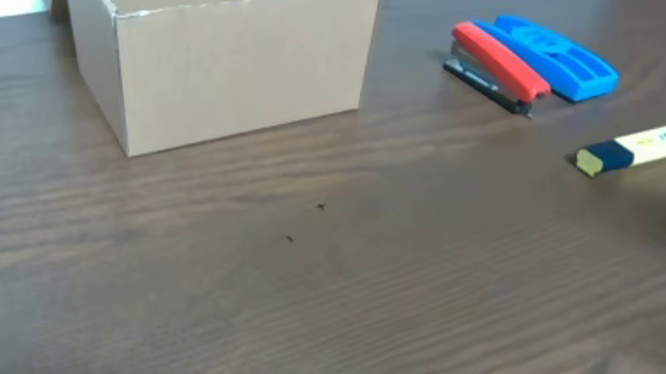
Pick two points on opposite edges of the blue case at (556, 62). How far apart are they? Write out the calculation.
True size ≈ 12.7 cm
Opposite edges: (491, 23), (607, 93)
Apparent size = √((607 − 491)² + (93 − 23)²) = 135 px
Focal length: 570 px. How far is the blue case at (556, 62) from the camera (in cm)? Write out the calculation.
Depth = focal length × true size ÷ apparent size = 570 × 12.7 ÷ 135 = 53.6 cm
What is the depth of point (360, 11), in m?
0.390
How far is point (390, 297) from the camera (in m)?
0.312
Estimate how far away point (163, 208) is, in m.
0.353
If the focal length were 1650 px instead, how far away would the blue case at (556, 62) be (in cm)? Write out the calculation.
Depth = focal length × true size ÷ apparent size = 1650 × 12.7 ÷ 135 = 155.2 cm
